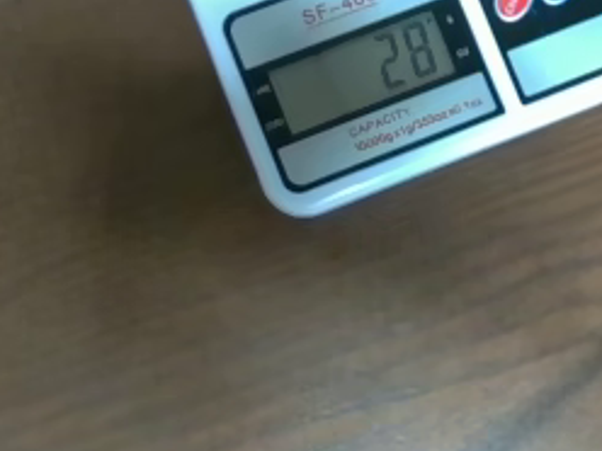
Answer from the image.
The breadth of the display at (x=384, y=64) is about 2.0 cm.
The estimated length of the display at (x=384, y=64) is 5.0 cm.
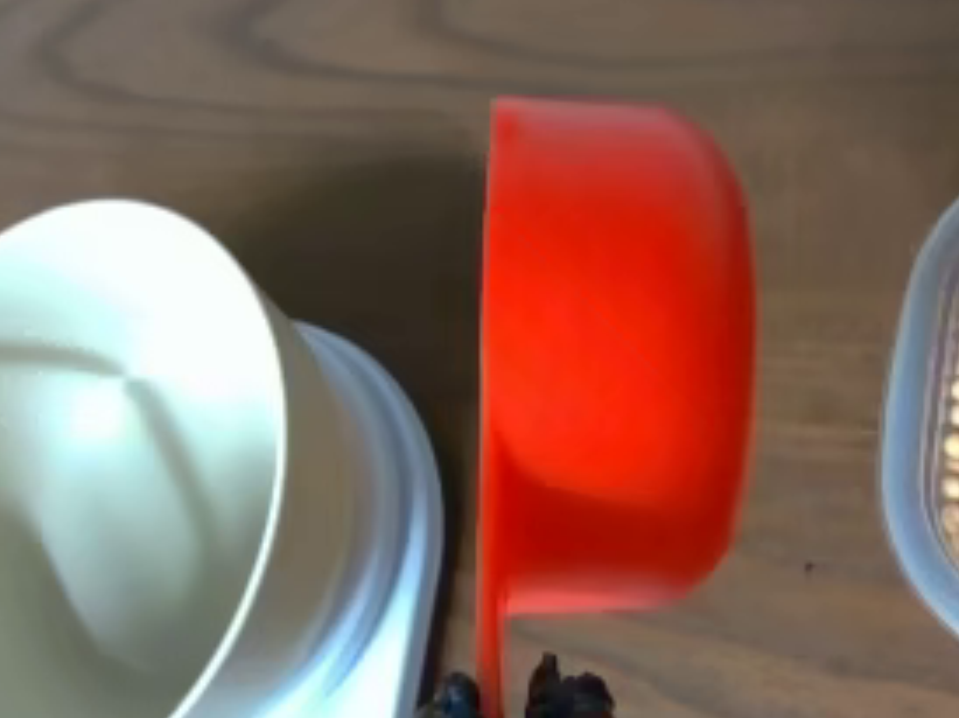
The breadth of the scoop at (x=617, y=260) is about 2.3 cm.
The estimated length of the scoop at (x=617, y=260) is 4.6 cm.
